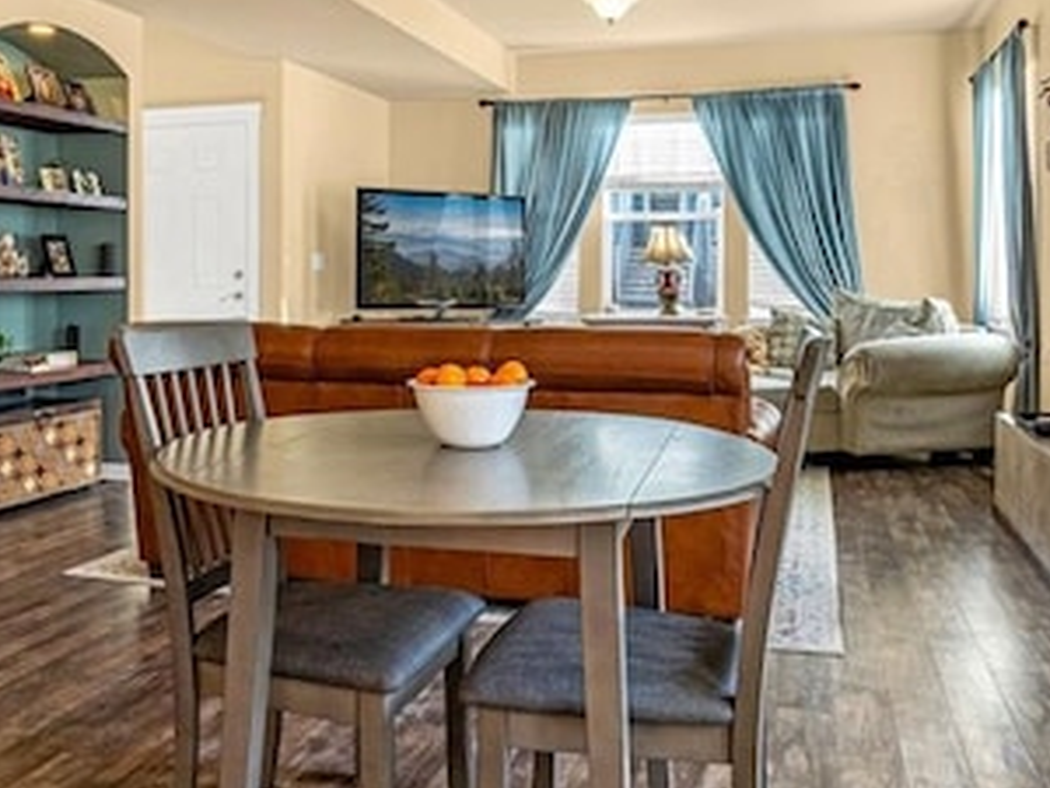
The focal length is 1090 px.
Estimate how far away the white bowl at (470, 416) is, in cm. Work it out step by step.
Edges: (412, 395), (529, 394)
Real span ≈ 20.8 cm
Span in the image = √((529 − 412)² + (395 − 394)²) = 117 px
Distance from the camera = focal length × real span ÷ span in the image = 1090 × 20.8 ÷ 117 = 193.8 cm
